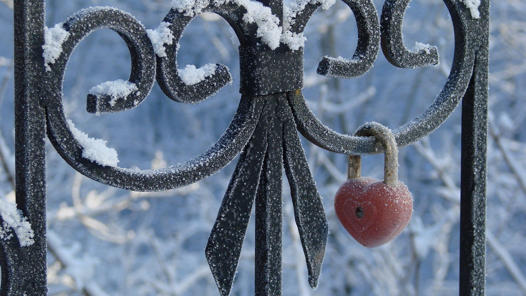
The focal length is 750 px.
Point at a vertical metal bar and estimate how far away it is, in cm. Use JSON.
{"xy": [474, 181], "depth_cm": 52.8}
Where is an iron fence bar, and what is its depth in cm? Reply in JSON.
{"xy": [270, 208], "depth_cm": 43.6}
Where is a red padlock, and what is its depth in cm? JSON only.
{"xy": [374, 196], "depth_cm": 46.2}
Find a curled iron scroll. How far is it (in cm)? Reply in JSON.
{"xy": [143, 88], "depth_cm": 39.2}
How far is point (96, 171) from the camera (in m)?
0.385
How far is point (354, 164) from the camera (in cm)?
49.2
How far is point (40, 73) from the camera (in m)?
0.368
